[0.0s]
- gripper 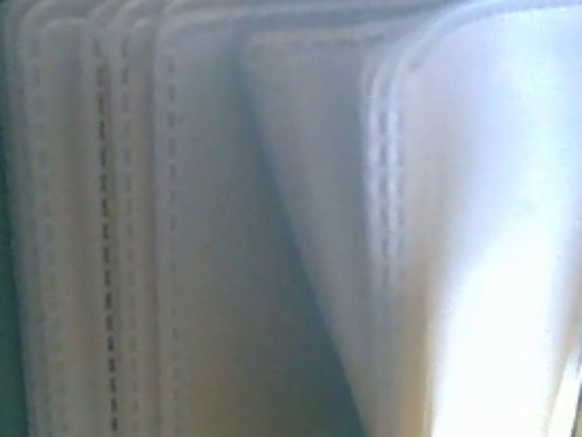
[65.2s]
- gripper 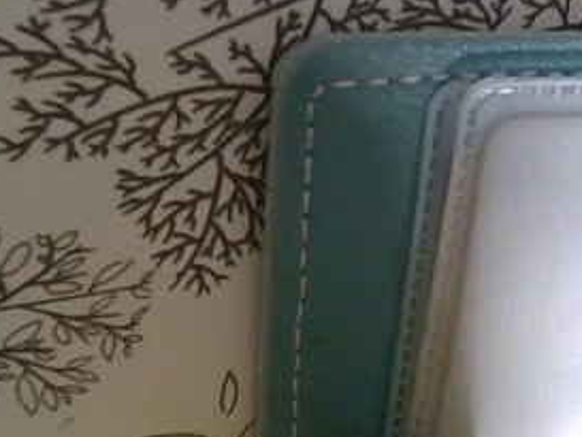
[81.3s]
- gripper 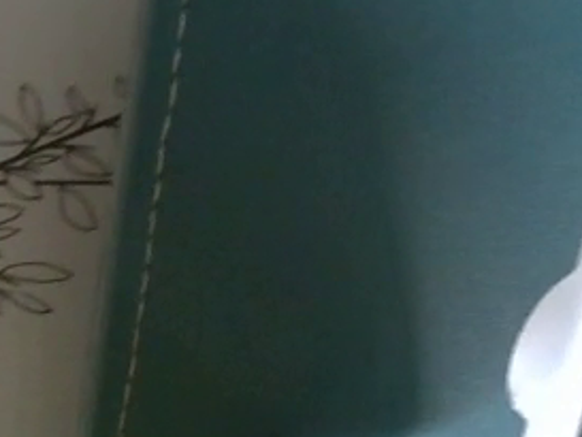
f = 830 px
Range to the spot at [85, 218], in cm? approx. 8.7 centimeters
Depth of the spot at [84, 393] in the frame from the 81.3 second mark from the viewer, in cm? approx. 8.9 centimeters
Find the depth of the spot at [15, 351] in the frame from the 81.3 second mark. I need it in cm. approx. 8.9 centimeters
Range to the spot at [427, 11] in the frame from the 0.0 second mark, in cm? approx. 7.2 centimeters
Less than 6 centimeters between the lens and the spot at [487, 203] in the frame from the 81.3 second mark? no
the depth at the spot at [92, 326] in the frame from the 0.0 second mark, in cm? approx. 7.3 centimeters
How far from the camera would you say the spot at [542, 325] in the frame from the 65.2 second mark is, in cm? approx. 8.3 centimeters
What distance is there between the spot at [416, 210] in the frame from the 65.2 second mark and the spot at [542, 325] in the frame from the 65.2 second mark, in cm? approx. 2.1 centimeters
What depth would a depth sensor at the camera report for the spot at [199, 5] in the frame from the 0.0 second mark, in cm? approx. 6.5 centimeters
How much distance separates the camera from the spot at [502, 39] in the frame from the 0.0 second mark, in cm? approx. 7.8 centimeters
